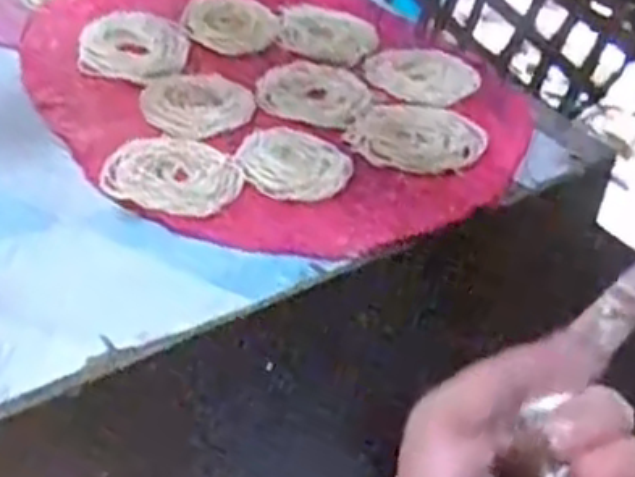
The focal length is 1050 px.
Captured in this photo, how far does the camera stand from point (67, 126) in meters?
0.669

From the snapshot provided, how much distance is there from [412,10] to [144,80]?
39.5cm

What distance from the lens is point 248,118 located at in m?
0.699

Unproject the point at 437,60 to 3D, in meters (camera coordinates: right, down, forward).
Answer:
(0.090, -0.133, 0.784)

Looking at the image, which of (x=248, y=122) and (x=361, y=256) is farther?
(x=248, y=122)

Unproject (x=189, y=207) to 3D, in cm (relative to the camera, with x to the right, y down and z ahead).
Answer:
(-7.6, -1.8, 62.3)

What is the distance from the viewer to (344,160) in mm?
671

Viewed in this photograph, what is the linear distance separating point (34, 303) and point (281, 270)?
136mm

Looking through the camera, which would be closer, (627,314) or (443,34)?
(627,314)

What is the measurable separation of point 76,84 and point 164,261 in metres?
0.187

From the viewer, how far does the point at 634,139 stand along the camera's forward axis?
102.1 centimetres

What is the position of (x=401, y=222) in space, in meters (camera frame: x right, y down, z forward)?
(0.051, -0.010, 0.631)

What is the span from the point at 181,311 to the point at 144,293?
2.2 centimetres

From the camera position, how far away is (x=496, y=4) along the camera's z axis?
0.934 meters

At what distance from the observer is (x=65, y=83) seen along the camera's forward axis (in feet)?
2.332

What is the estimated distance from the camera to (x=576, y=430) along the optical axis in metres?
0.315

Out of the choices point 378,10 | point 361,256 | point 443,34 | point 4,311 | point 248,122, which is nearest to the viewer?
point 4,311

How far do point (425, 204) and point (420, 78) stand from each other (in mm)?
150

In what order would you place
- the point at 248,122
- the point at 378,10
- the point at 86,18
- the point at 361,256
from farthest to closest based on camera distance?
the point at 378,10
the point at 86,18
the point at 248,122
the point at 361,256

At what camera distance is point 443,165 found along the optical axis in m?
0.685

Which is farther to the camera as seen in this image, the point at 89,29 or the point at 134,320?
the point at 89,29

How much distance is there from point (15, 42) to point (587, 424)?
1.836 ft

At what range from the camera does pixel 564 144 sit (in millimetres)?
715
